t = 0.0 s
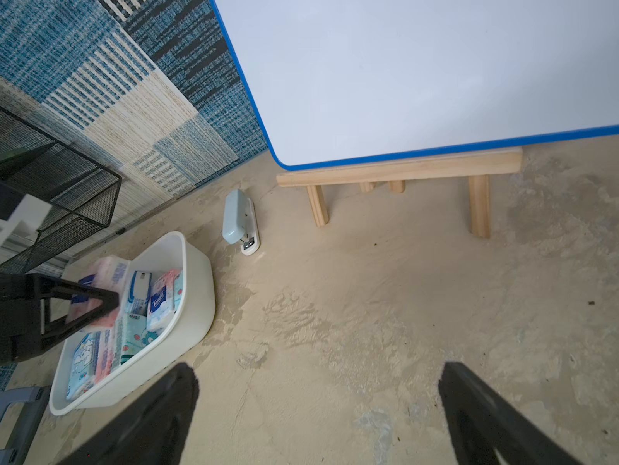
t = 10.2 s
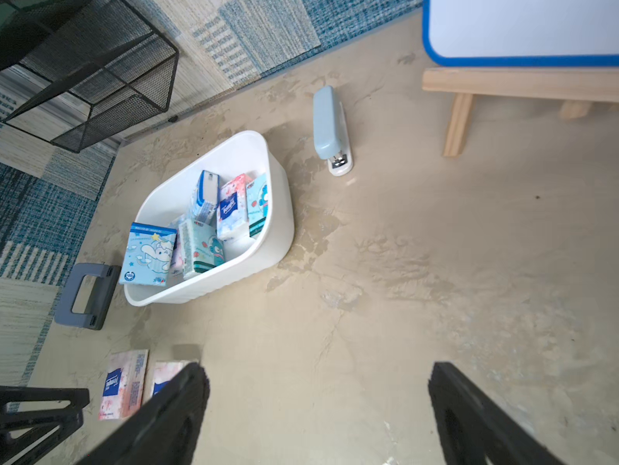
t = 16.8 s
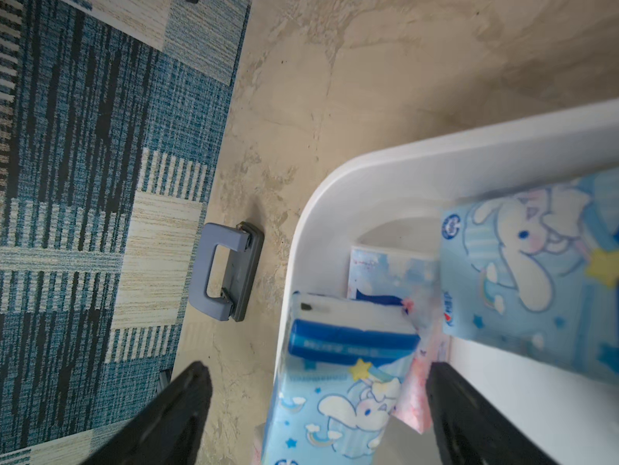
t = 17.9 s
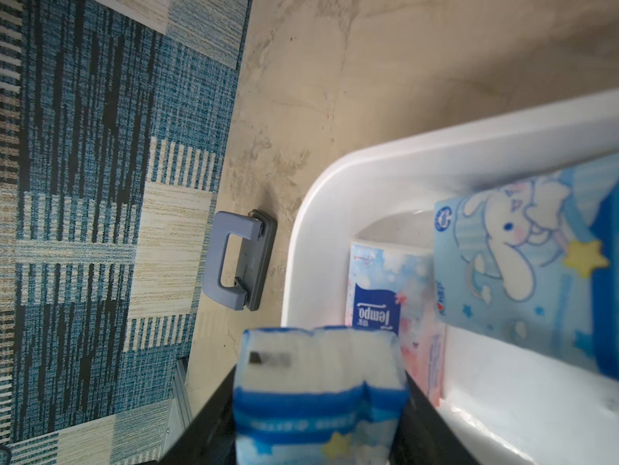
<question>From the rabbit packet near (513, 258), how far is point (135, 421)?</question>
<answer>79 centimetres</answer>
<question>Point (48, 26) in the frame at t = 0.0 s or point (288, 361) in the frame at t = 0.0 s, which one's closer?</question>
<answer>point (288, 361) in the frame at t = 0.0 s</answer>
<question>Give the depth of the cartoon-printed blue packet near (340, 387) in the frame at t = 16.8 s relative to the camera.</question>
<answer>10 centimetres</answer>
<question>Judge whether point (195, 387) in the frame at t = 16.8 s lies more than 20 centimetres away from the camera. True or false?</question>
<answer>false</answer>
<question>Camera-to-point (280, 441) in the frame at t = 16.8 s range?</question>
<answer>11 centimetres</answer>
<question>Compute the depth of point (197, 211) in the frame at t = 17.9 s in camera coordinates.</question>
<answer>52 centimetres</answer>
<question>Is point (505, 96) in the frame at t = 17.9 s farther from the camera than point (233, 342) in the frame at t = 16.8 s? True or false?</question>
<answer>false</answer>
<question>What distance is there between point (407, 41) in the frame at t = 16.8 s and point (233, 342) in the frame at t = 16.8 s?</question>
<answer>34 centimetres</answer>
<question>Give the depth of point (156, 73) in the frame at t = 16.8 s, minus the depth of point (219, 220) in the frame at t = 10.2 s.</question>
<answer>7 centimetres</answer>
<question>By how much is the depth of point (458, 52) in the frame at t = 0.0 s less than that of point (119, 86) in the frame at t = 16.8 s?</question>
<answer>24 centimetres</answer>
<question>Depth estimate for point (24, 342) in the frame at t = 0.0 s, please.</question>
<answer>23 centimetres</answer>
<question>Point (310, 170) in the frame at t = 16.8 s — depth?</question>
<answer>25 centimetres</answer>
